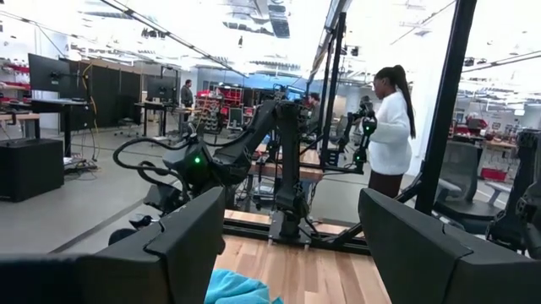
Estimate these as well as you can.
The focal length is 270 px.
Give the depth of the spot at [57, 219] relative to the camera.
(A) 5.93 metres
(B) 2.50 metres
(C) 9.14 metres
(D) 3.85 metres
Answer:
(B) 2.50 metres
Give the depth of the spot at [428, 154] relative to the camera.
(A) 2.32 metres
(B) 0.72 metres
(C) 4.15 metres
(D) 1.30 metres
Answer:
(B) 0.72 metres
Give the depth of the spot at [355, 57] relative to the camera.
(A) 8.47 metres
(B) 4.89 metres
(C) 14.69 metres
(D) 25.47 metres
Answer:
(B) 4.89 metres
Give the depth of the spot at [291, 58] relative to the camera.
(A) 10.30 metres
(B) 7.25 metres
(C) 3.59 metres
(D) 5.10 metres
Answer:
(D) 5.10 metres
